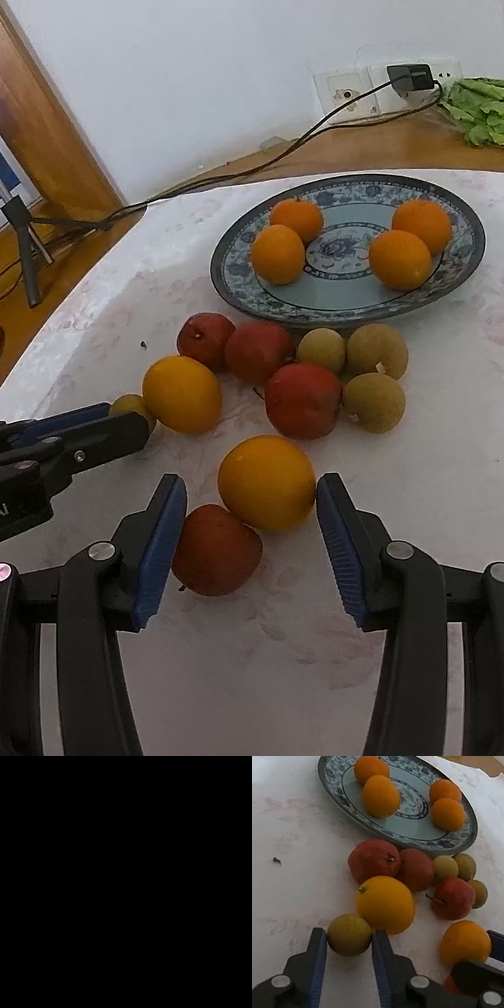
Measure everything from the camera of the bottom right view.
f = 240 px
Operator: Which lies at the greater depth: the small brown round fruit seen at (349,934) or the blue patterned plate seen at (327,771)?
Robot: The blue patterned plate.
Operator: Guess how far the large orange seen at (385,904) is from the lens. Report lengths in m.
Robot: 0.127 metres.
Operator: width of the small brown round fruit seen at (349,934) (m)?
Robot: 0.024 metres.
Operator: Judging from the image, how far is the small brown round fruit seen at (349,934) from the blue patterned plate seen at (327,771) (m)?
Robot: 0.162 metres.
